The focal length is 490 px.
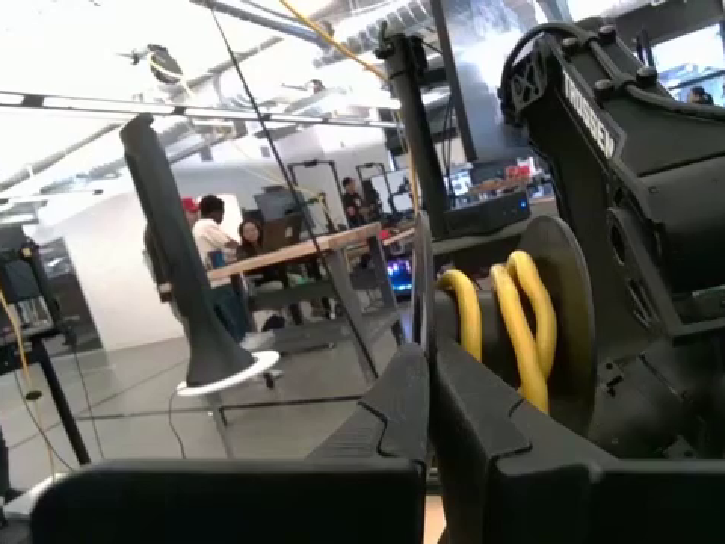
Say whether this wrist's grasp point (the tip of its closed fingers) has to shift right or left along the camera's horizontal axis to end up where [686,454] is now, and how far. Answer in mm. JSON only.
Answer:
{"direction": "right", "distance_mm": 121}

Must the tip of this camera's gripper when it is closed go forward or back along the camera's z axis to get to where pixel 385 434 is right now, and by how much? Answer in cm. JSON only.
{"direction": "back", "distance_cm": 4.5}

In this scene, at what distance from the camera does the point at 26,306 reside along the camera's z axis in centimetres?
221.3

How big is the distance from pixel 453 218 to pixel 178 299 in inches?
49.35

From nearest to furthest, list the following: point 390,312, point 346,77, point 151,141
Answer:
point 151,141 → point 390,312 → point 346,77

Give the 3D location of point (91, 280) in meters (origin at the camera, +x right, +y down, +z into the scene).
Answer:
(-2.765, 0.086, 5.109)

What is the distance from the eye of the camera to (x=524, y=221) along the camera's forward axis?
2.784 feet

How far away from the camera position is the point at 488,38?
89.5 cm

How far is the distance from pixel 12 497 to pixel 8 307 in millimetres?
1030

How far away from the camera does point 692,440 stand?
197 millimetres

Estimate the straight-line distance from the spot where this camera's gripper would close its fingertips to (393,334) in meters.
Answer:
3.17

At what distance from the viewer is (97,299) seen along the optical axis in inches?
201.67

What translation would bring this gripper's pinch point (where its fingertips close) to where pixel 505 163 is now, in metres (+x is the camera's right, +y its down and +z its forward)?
(0.239, -0.212, 0.750)

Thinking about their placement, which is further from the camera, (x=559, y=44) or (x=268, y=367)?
(x=268, y=367)

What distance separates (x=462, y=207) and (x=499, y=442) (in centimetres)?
86.0

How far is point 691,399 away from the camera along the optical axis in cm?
19.9

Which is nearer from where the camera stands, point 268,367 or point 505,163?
point 505,163

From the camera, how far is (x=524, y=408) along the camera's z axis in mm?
70

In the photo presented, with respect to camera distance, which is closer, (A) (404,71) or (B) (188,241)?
(A) (404,71)

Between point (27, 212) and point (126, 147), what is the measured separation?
161.51 inches

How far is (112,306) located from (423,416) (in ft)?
18.67

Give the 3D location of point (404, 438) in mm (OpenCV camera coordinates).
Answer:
(5, 21, 62)

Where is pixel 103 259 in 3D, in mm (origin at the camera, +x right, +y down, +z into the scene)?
(-2631, -129, 5088)

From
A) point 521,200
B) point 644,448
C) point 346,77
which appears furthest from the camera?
point 346,77

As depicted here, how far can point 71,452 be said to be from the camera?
2.62m

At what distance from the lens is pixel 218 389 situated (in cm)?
168.3

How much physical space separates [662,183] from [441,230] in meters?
0.72
